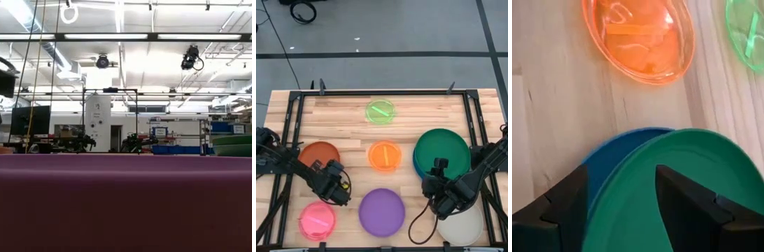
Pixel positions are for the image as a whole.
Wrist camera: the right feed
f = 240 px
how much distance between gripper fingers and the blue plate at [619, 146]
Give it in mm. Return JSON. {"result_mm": 133}
